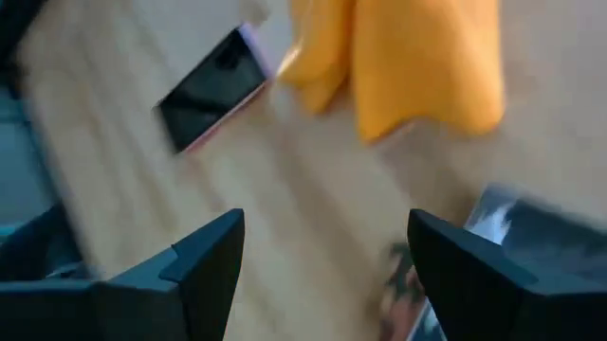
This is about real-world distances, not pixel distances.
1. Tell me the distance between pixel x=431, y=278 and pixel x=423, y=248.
0.9 centimeters
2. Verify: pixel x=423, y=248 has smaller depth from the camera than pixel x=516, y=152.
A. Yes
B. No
A.
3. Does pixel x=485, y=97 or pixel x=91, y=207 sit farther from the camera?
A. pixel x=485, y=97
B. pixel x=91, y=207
B.
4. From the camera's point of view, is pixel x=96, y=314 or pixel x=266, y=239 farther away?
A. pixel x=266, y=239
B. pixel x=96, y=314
A.
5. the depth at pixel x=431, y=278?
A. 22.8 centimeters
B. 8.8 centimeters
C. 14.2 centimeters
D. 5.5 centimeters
B.
